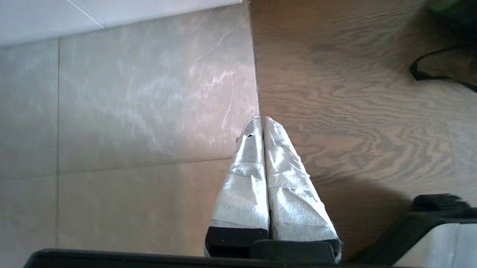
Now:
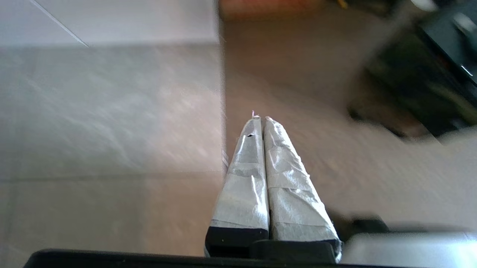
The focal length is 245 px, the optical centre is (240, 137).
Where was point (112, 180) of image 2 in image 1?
[146, 167]
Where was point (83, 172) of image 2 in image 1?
[117, 160]
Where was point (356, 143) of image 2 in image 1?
[422, 109]
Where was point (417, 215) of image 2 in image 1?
out of view
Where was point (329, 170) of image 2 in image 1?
[388, 143]
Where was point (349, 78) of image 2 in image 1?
[410, 29]
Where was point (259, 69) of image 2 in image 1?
[295, 32]
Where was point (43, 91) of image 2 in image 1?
[73, 81]
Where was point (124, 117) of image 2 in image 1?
[152, 101]
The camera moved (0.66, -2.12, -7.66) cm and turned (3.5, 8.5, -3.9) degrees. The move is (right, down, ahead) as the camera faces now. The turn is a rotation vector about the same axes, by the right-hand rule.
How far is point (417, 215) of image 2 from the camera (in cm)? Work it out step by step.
In image 1: out of view, so can't triangulate
Depth ≈ 68.9 cm
